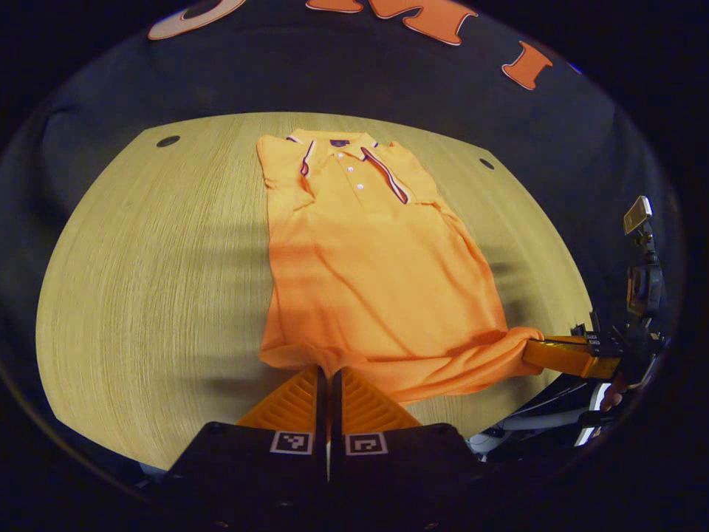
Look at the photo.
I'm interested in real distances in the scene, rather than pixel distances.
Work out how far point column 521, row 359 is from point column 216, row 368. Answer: approx 0.330 m
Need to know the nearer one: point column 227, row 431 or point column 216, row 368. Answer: Point column 227, row 431, by the look of it.
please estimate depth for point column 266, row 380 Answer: The camera is 0.186 m from point column 266, row 380.
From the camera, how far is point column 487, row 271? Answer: Maybe 0.317 m.
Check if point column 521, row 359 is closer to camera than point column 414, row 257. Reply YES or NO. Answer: YES.
